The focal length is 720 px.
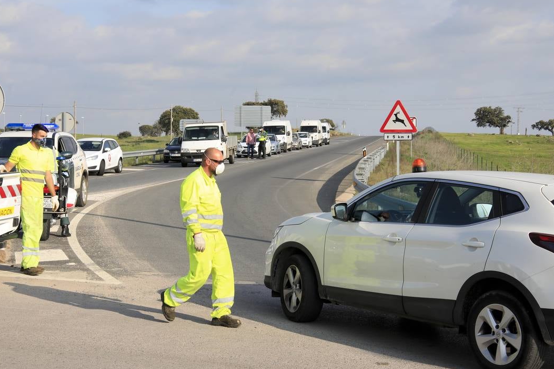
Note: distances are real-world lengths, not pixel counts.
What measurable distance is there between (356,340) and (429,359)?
0.76 m

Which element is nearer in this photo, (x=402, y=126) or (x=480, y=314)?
(x=480, y=314)

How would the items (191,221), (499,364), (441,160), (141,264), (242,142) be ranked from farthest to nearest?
(242,142), (441,160), (141,264), (191,221), (499,364)

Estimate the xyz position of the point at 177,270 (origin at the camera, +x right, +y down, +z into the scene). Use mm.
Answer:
(-1400, 1218, 10122)

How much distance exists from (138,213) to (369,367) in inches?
468

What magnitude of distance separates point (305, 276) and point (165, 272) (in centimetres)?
337

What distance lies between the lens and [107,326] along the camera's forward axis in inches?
270

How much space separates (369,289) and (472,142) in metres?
74.4

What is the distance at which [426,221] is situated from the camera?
6233 mm

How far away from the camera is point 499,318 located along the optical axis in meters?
5.57

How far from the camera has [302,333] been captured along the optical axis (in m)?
6.85

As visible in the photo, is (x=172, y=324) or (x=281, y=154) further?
(x=281, y=154)

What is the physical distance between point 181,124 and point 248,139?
4995mm

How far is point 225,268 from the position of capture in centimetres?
701

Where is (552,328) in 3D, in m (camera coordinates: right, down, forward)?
(1.94, 1.01, 5.18)

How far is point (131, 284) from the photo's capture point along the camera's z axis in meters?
9.06

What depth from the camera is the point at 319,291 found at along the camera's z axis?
7133 mm

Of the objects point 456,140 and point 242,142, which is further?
point 456,140

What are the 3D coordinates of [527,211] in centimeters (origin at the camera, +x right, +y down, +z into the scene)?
(188, 20, 549)

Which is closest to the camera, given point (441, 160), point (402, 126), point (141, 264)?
point (141, 264)

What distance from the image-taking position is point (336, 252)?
6.92 metres

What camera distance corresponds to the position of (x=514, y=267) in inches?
212

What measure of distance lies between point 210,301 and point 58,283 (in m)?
2.08
